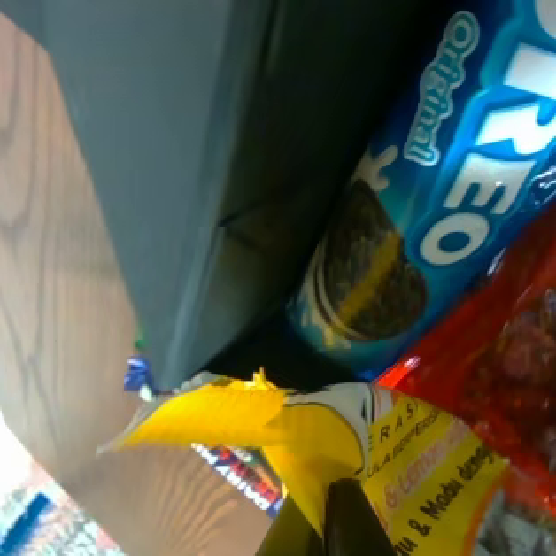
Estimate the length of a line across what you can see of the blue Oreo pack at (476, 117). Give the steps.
Actual size ≈ 4.2 cm
Edges: (425, 66), (555, 196)
Apparent size = √((555 - 425)² + (196 - 66)²) = 184 px
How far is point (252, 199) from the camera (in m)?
0.128
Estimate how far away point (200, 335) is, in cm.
16.3
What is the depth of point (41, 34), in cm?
26.0
